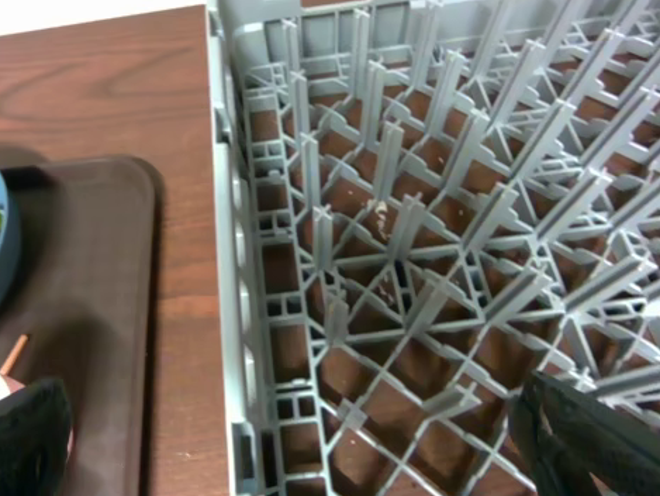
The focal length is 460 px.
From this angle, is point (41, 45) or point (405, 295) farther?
point (41, 45)

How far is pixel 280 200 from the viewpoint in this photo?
35.6 centimetres

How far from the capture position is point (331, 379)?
30.3 cm

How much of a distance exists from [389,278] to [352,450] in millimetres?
115

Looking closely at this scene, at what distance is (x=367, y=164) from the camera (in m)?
0.374

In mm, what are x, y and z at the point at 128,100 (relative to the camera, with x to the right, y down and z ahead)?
(-190, -139, 413)

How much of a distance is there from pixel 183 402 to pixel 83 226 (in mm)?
168

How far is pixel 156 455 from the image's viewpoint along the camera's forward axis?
28.5 centimetres

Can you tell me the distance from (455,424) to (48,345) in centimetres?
28.5

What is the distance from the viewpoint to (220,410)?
0.297 m

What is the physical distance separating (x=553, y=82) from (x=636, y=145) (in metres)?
0.085

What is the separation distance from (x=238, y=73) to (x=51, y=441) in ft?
1.172

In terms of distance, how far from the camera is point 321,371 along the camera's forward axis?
30.4cm

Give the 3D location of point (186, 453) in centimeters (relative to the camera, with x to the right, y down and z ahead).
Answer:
(-9.3, 13.2, 28.6)

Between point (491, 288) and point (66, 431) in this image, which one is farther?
point (491, 288)

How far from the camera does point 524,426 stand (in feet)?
0.310

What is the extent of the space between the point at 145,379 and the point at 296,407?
0.356 feet

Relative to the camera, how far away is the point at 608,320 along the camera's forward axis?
31.5cm

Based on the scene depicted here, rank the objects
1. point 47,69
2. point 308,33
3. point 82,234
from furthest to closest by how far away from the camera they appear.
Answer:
point 47,69
point 308,33
point 82,234

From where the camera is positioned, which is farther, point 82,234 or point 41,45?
point 41,45

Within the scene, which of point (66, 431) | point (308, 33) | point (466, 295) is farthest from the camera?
point (308, 33)

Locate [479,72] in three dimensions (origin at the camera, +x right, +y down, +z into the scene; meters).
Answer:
(0.126, -0.149, 0.402)

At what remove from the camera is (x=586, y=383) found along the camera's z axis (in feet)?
0.951
